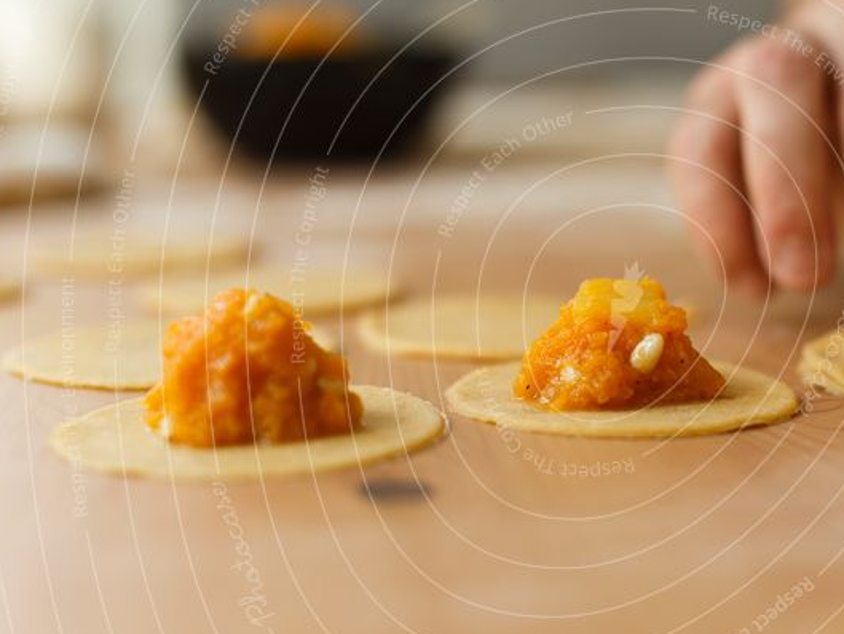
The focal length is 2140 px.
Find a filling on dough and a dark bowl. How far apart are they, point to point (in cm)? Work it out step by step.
Filling on dough: at (249, 377), depth: about 48.7 cm
Dark bowl: at (321, 99), depth: about 97.5 cm
Gap across the image: about 13.1 cm
Depth gap = 97.5 - 48.7 = 48.8 cm
Distance = sqrt(gap across the image^2 + depth gap^2) = sqrt(13.1^2 + 48.8^2) = 50.5 cm
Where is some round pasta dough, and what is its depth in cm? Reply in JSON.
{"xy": [265, 460], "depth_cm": 48.0}
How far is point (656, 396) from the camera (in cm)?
51.8
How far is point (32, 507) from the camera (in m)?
0.470
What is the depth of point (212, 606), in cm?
42.8
